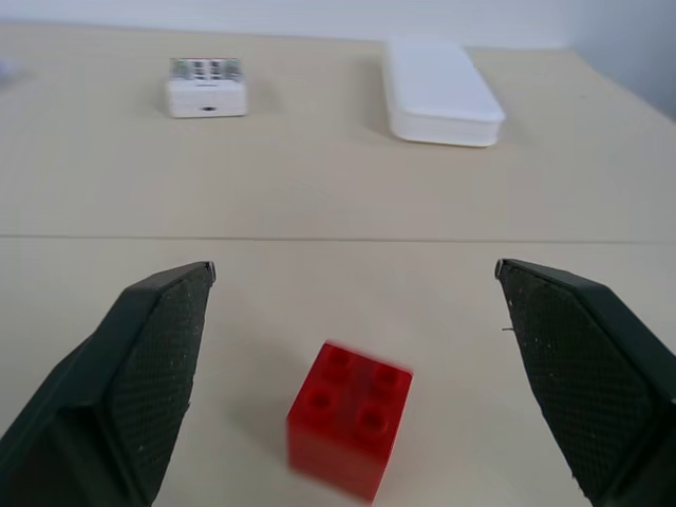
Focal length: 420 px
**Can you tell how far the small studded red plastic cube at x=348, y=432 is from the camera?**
around 0.124 metres

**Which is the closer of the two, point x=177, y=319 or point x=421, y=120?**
point x=177, y=319

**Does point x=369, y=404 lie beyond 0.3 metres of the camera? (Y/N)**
N

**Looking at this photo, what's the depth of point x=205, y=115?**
around 0.346 metres

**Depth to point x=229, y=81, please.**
around 0.330 metres

